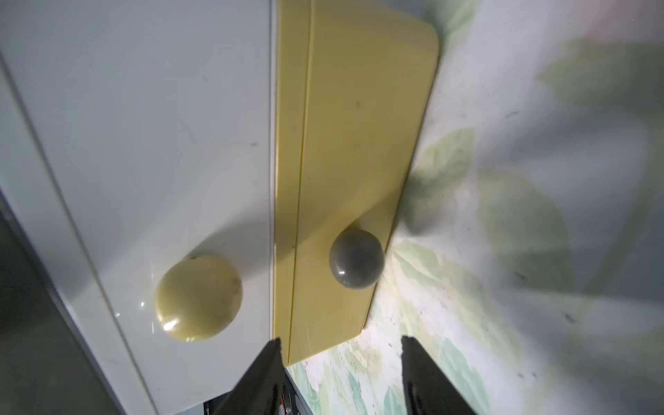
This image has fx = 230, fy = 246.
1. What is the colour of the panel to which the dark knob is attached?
The panel is yellow.
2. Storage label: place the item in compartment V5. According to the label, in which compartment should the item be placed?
The item should be placed in compartment V5.
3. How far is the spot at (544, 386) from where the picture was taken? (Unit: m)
0.085m
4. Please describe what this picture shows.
The picture shows a close view of a white panel with a yellowish round knob beside a yellow panel with a dark round knob, next to a leaf-patterned surface, with dark gripper fingers at the lower edge.
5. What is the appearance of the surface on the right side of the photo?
It is a pale surface with a printed pattern of green leaves.
